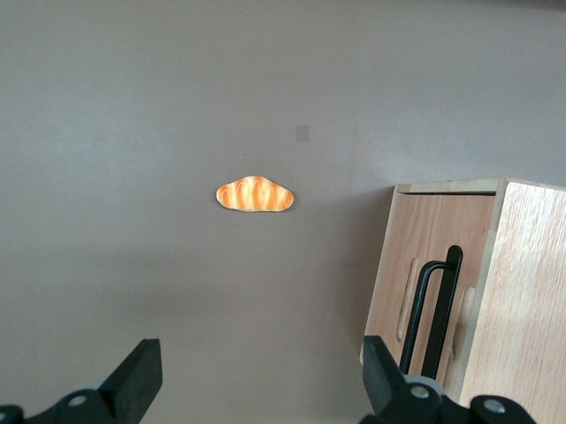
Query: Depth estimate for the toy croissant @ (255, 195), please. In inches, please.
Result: 23 inches
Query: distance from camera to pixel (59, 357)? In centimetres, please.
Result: 65 centimetres
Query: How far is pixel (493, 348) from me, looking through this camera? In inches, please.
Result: 12 inches
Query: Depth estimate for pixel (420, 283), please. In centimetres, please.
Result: 38 centimetres
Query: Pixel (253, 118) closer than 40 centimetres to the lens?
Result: No
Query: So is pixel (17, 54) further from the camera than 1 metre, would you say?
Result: No
